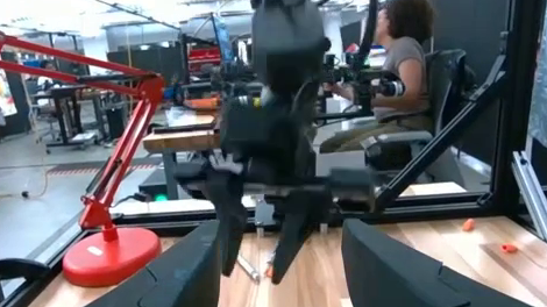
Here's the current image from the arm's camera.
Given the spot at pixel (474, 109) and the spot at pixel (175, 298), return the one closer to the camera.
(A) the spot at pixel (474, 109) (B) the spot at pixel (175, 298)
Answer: B
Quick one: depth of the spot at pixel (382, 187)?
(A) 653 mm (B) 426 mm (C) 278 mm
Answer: A
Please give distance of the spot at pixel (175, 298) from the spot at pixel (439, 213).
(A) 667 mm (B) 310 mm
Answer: A
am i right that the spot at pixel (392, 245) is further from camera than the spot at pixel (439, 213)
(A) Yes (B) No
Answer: B
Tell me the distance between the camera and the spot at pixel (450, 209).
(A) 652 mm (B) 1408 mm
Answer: A
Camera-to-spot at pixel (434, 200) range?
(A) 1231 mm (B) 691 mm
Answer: B
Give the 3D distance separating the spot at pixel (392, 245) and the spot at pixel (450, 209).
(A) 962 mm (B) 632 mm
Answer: B
